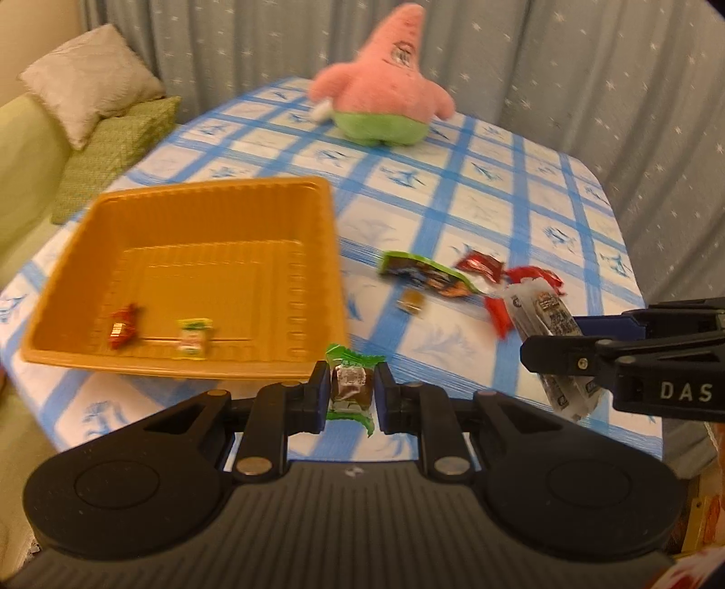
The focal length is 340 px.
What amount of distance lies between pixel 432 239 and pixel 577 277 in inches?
8.11

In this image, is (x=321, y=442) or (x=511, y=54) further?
(x=511, y=54)

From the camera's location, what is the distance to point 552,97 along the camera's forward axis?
24.58 inches

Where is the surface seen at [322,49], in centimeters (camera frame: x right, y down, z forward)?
(-8.1, -61.6, 71.6)

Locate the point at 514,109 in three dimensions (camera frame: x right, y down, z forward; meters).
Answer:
(0.406, -0.449, 0.697)

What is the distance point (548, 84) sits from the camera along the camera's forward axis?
0.61 m

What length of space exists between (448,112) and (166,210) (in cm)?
47.4

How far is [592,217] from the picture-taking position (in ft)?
1.56

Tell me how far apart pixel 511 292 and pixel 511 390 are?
0.471ft

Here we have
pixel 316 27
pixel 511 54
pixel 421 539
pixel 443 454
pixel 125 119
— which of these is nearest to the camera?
pixel 421 539

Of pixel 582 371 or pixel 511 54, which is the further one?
pixel 511 54

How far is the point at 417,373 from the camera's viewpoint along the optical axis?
279 mm

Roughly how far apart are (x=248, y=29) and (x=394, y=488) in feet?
3.54

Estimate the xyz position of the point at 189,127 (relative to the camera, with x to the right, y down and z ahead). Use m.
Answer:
(-0.312, -0.302, 0.533)

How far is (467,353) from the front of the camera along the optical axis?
0.966 feet

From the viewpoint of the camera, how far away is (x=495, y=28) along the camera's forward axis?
51.0cm

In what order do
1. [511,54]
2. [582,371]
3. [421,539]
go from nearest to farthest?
[421,539] → [582,371] → [511,54]

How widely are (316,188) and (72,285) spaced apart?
266 mm

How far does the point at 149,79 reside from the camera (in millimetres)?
895

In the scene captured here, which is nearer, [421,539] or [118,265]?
[421,539]

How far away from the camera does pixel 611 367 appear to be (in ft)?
0.34

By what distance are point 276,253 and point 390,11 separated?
2.324 feet

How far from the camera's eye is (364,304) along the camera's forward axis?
0.32 m
